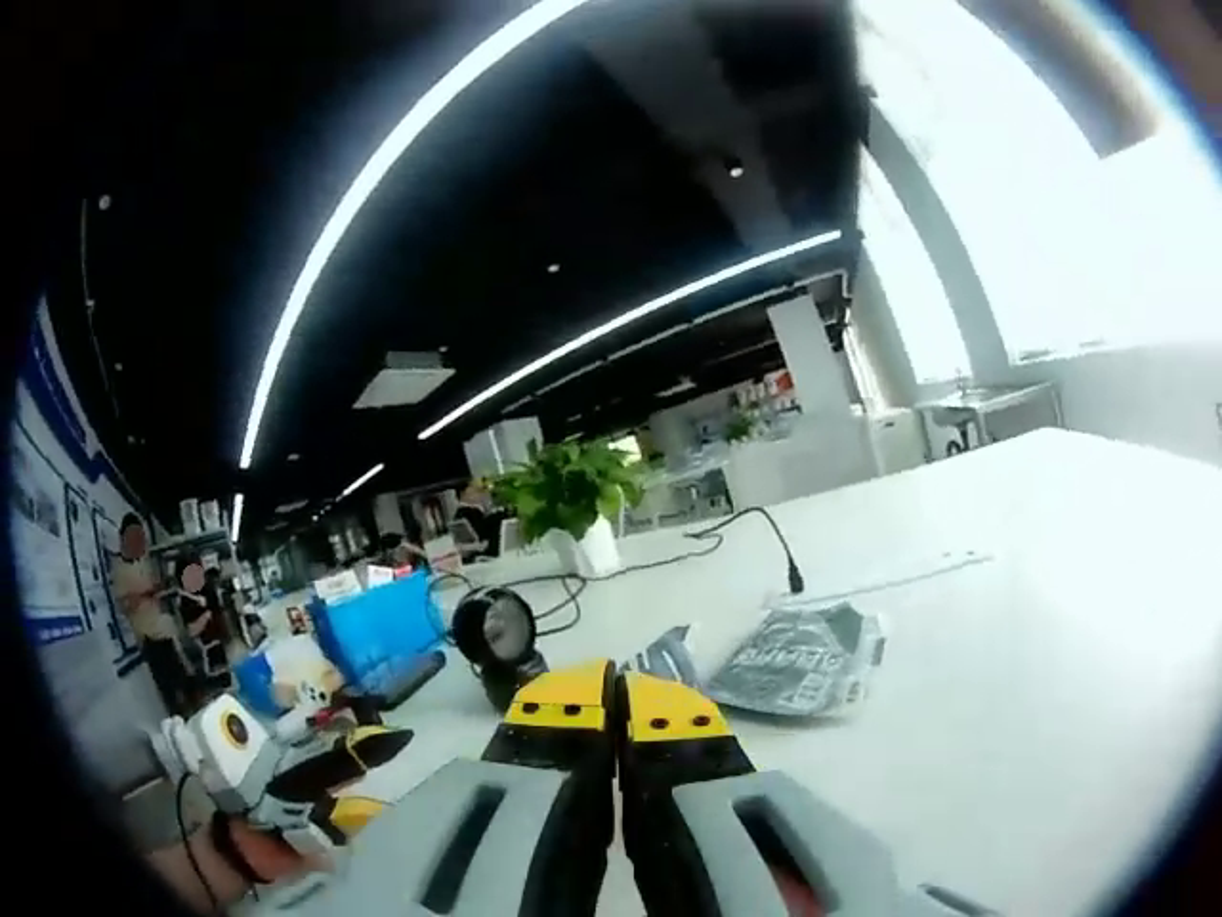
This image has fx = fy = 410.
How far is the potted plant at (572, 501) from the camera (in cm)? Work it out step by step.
True size ≈ 27.4 cm
Edges: (498, 478), (617, 515)
Size in the image = √((617 - 498)² + (515 - 478)²) = 125 px
Distance from the camera = focal length · true size / size in the image = 410 · 27.4 / 125 = 89.9 cm
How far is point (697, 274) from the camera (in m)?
3.592
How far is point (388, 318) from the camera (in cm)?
270.0
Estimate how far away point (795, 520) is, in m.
0.793
